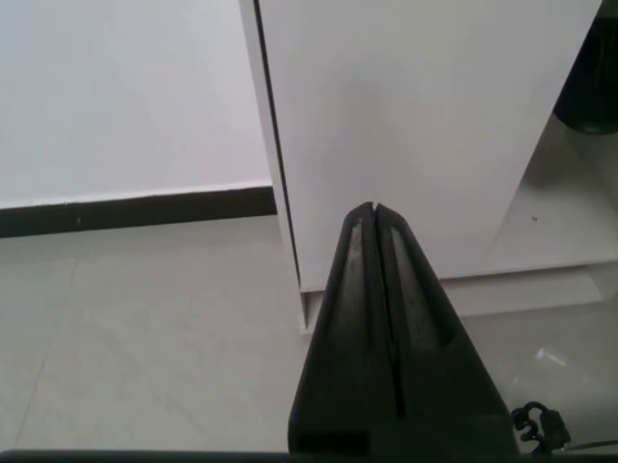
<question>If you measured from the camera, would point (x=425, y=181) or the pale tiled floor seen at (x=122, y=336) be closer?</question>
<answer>point (x=425, y=181)</answer>
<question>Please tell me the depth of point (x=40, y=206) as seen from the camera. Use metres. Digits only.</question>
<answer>0.636</answer>
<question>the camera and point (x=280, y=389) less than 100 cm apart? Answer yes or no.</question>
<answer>yes</answer>
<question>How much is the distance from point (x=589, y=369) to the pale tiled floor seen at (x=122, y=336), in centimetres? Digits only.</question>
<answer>62.7</answer>
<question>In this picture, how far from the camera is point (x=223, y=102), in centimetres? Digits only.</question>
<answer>53.5</answer>
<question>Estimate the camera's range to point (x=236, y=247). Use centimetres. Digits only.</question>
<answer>65.2</answer>
